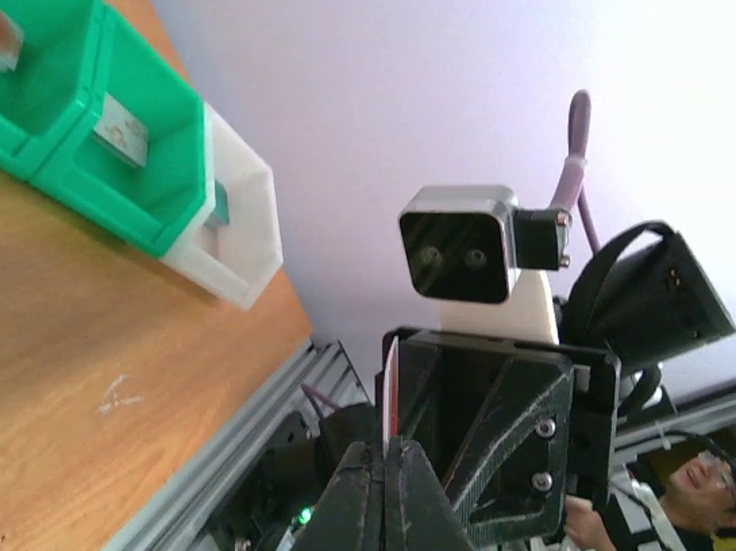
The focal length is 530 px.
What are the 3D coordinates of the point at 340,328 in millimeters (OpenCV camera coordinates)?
(-40, 80, 795)

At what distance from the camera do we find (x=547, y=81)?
65.5 centimetres

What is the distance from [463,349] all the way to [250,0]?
670 millimetres

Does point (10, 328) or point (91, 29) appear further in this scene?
point (91, 29)

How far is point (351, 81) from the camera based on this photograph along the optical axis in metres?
0.71

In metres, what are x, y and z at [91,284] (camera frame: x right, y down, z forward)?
(-0.217, 0.007, 0.417)

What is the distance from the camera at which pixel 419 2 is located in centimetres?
67.0

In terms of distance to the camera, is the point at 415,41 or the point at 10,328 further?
the point at 415,41

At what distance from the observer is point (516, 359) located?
7.58 inches

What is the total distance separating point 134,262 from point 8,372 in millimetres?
160

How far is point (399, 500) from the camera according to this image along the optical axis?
71mm

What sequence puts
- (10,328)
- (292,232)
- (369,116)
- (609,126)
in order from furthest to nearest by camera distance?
(292,232), (369,116), (609,126), (10,328)

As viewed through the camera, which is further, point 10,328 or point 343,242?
point 343,242

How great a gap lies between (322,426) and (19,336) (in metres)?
0.25

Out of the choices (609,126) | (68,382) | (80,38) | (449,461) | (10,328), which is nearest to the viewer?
(449,461)

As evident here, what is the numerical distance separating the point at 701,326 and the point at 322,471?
0.34 meters

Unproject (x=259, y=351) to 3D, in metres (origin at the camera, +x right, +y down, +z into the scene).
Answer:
(-0.122, 0.087, 0.603)

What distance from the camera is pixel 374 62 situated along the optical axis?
69.7 centimetres

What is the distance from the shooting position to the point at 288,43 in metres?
0.71

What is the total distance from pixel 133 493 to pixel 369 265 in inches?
17.83

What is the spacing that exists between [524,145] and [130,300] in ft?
1.64

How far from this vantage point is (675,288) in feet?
0.78

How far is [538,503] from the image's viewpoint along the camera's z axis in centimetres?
18.8
